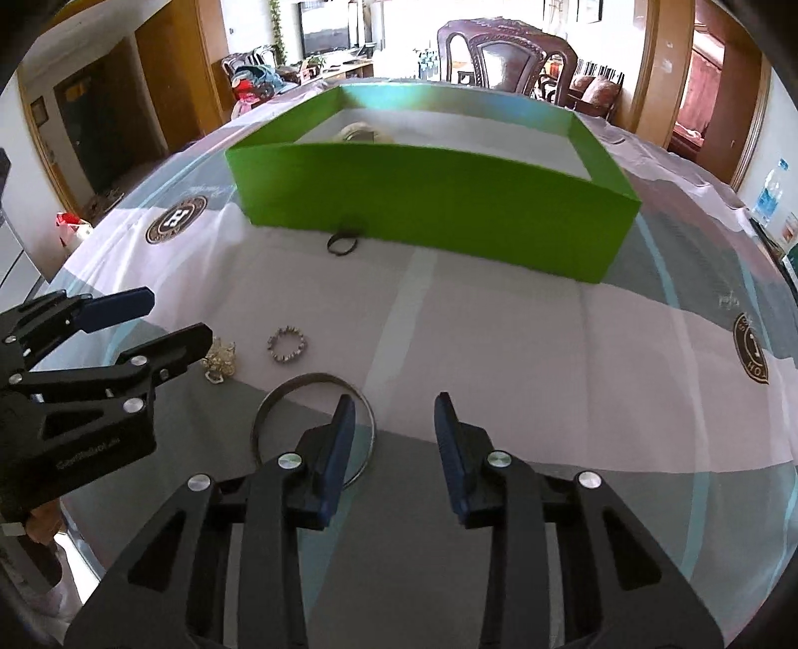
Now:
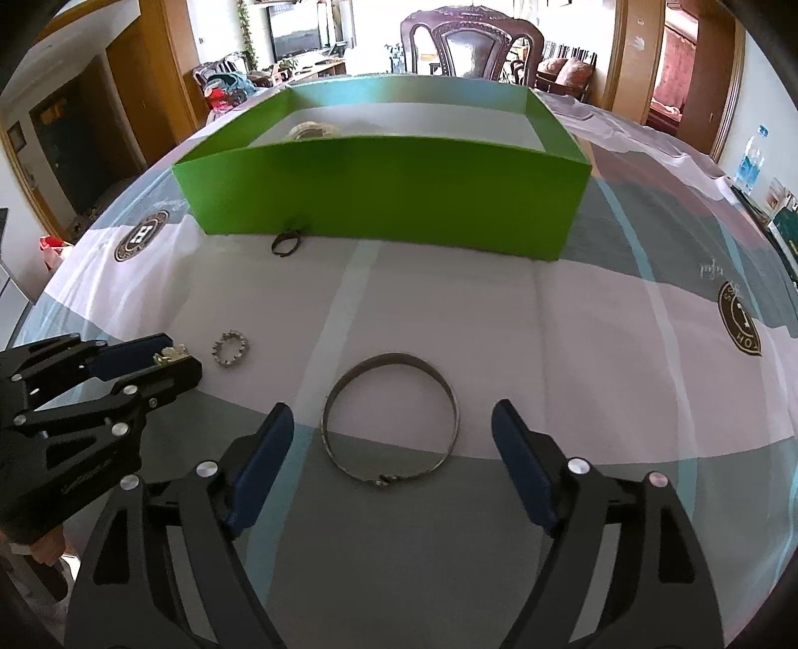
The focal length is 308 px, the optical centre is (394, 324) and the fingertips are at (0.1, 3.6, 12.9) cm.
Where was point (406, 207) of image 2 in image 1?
[466, 221]
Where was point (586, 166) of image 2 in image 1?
[635, 202]
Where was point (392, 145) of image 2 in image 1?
[448, 157]
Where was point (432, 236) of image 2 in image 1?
[487, 251]
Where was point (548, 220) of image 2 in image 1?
[596, 247]
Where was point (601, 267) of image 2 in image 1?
[635, 293]
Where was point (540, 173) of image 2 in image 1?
[590, 203]
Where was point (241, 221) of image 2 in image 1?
[291, 216]
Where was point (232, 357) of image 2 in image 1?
[290, 353]
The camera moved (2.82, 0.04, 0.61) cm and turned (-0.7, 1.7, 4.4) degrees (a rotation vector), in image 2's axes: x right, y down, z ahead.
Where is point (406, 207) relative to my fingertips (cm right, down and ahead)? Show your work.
In image 1: (466, 221)
Lens distortion: too large to triangulate
Depth ≈ 17.0 cm
Right of the camera ≈ 0.7 cm
Down from the camera ≈ -6.8 cm
Offset = (right, down, depth) - fingertips = (0.7, -6.8, 17.0) - (0.1, 3.6, 12.9) = (0.6, -10.4, 4.1) cm
Is that point where the fingertips would close? no
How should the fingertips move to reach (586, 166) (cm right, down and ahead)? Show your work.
In image 1: (635, 202)
Lens distortion: too large to triangulate
Depth ≈ 11.9 cm
Right of the camera ≈ 9.8 cm
Down from the camera ≈ -8.1 cm
Offset = (right, down, depth) - fingertips = (9.8, -8.1, 11.9) - (0.1, 3.6, 12.9) = (9.7, -11.7, -1.0) cm
Is that point where the fingertips would close? no
